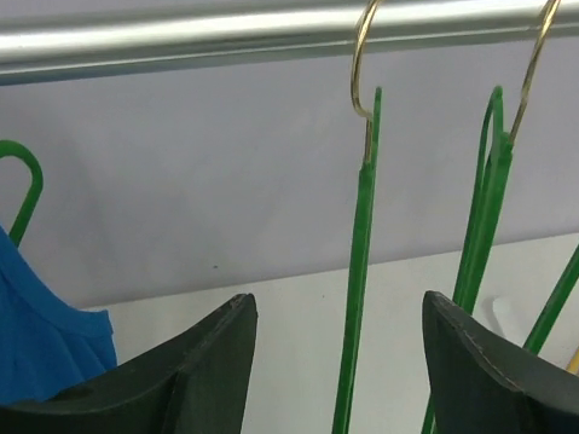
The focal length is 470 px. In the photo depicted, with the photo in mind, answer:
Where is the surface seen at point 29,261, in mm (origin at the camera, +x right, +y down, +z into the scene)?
(-355, 63, 678)

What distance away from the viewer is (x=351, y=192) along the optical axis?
66.0cm

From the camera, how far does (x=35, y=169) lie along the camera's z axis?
0.40 meters

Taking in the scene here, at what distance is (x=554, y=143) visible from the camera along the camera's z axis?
64.4cm

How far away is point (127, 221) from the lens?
64.9cm

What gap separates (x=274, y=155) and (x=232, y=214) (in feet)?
0.38

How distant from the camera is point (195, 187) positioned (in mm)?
621

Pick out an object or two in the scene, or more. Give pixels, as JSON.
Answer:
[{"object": "hanger", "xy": [357, 291]}]

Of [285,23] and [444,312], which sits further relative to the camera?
[285,23]

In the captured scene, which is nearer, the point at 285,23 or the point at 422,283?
the point at 285,23

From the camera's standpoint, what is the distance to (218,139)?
573 mm

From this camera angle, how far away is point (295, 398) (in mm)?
628

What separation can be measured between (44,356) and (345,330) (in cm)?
40.8

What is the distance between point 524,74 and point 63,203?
583mm

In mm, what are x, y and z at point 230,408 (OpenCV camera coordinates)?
(-14, 46, 113)

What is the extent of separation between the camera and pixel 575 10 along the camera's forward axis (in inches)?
6.73

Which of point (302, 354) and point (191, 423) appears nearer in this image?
point (191, 423)

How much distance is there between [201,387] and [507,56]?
1.816 feet
